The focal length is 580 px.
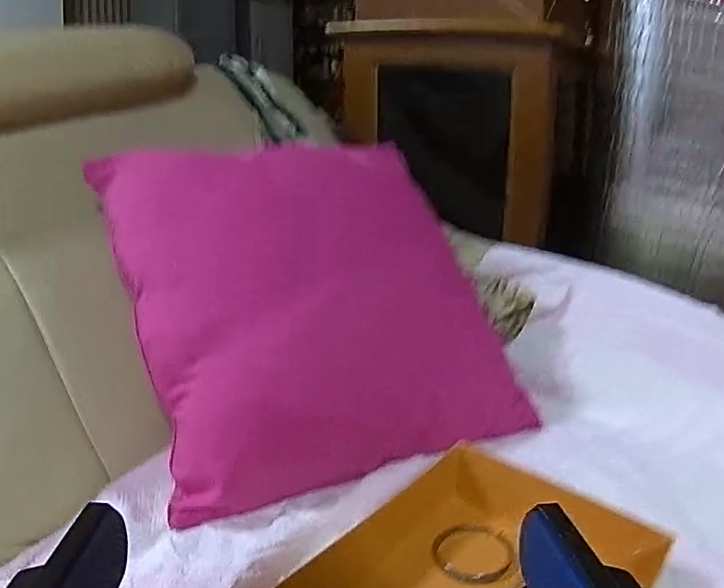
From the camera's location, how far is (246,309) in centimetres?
47.3

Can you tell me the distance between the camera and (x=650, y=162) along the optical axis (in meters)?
1.016

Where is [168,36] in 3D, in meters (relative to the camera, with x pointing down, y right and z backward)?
(-0.379, -0.269, -0.740)

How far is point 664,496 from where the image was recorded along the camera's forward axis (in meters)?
0.473

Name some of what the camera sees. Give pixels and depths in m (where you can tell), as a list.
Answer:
- thin silver bangle (472, 551)
- magenta square cushion (301, 323): 0.483 m

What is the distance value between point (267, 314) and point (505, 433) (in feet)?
0.937

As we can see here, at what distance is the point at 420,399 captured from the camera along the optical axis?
1.712ft

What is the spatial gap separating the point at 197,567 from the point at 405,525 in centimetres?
17.1

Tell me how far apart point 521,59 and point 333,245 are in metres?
0.577

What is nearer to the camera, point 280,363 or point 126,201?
point 280,363

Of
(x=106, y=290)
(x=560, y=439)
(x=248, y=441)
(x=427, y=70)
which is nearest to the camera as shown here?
(x=248, y=441)

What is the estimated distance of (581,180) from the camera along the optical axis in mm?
1106

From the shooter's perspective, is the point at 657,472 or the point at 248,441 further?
the point at 657,472

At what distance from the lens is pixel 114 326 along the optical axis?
0.510 meters

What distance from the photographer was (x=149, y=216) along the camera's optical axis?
0.501 meters

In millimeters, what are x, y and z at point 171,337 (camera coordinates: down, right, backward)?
(35, -159, -461)

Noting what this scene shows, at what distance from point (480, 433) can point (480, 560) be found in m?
0.170

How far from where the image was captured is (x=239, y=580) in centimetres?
37.8
